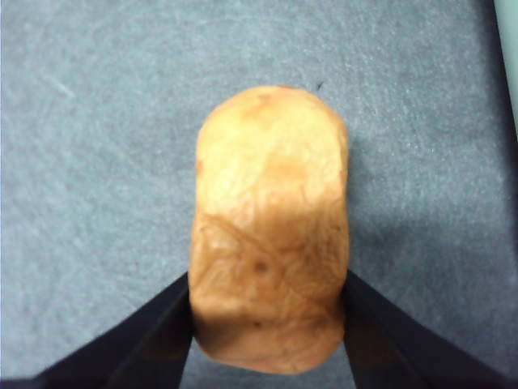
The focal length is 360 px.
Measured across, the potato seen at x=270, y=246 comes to 1.7in.
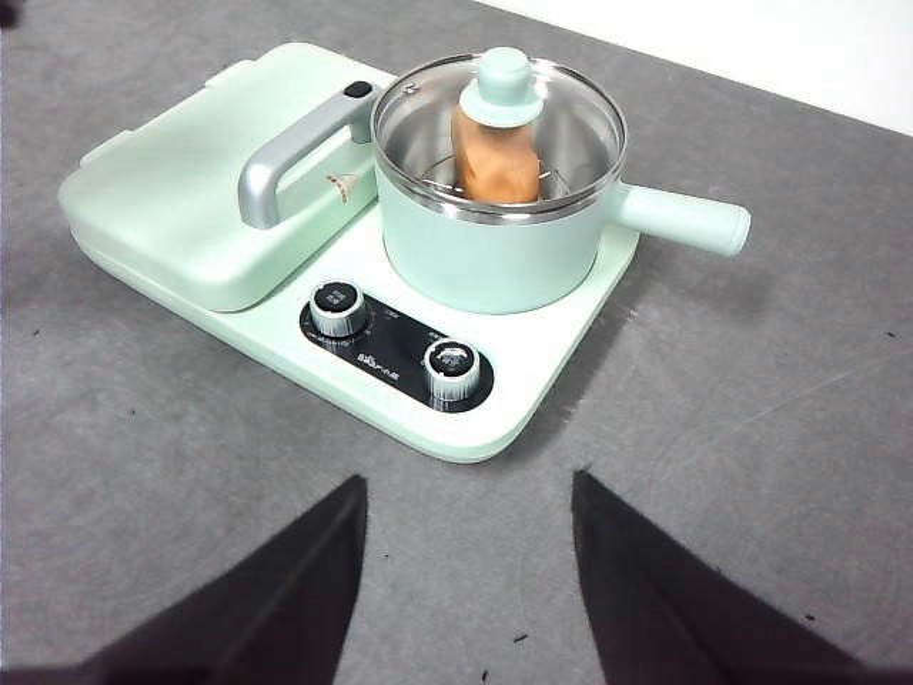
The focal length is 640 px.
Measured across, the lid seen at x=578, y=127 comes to 4.0in.
